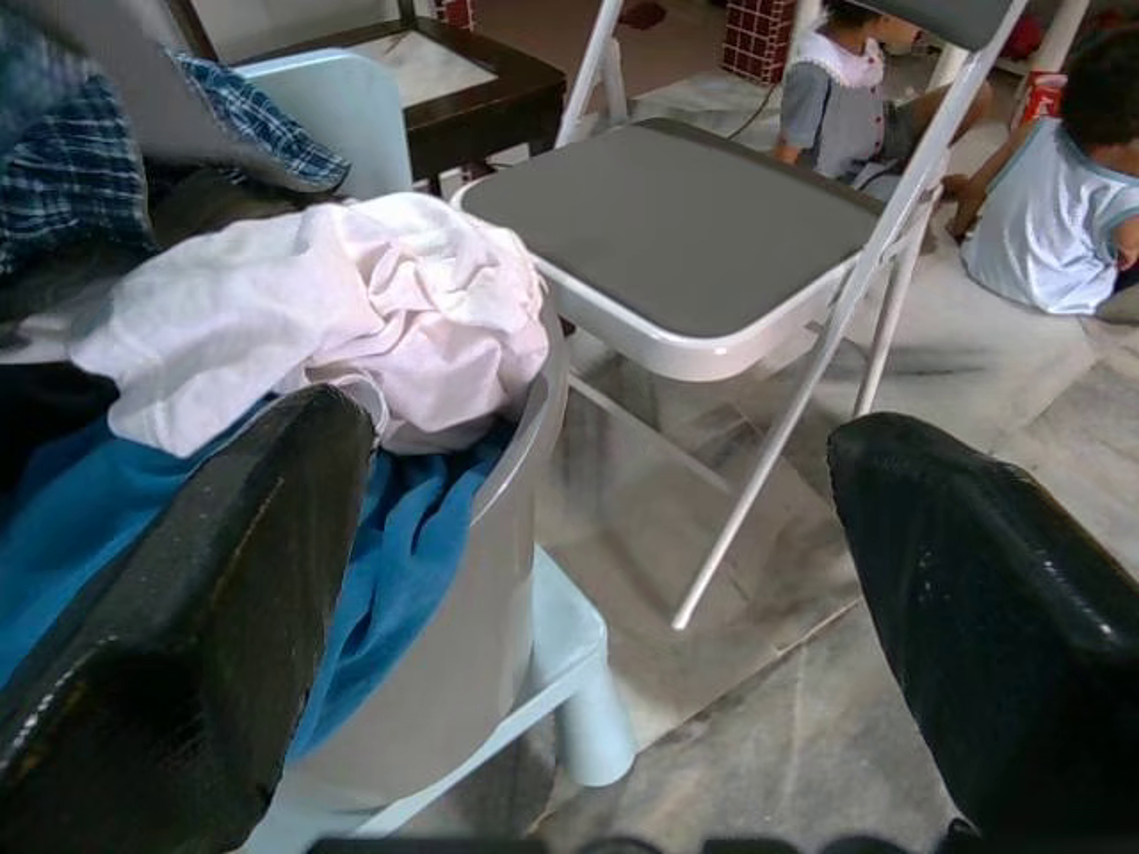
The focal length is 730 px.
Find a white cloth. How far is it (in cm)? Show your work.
Position in the image: (401, 301)
Endpoints: (82, 368), (539, 307)
Size in the image = sqrt((539 - 82)^2 + (368 - 307)^2) = 461 px
Actual size: about 17.0 cm
Depth = focal length * actual size / size in the image = 730 * 17.0 / 461 = 26.9 cm
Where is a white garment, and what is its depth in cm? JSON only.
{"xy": [1042, 244], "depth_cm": 116.7}
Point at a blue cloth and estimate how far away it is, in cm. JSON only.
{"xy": [93, 488], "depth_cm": 23.3}
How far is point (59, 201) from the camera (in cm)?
25.6
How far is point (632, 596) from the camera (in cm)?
91.2
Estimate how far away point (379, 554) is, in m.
0.249
